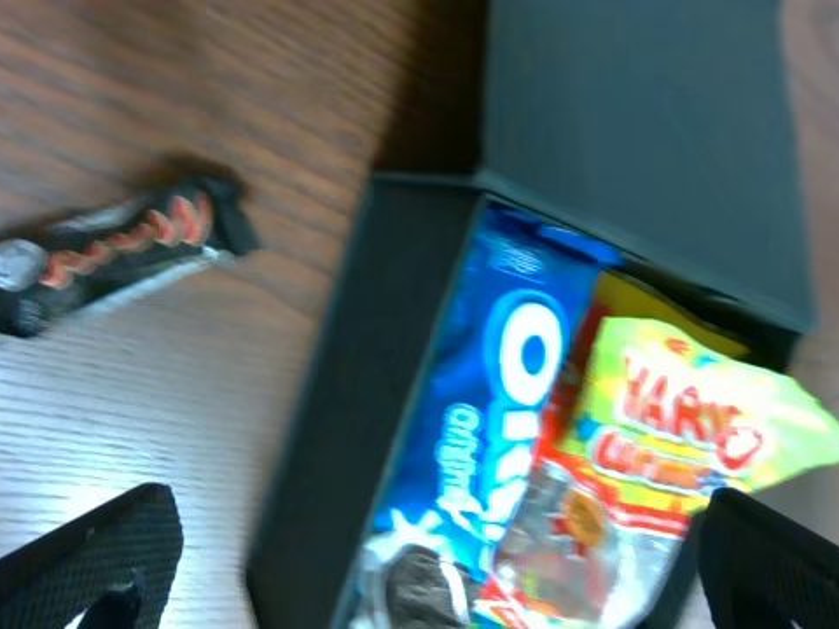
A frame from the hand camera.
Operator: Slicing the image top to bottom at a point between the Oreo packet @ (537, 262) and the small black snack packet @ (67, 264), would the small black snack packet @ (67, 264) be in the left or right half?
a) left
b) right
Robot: a
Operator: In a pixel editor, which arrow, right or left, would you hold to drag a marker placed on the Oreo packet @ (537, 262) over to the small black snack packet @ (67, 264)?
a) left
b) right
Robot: a
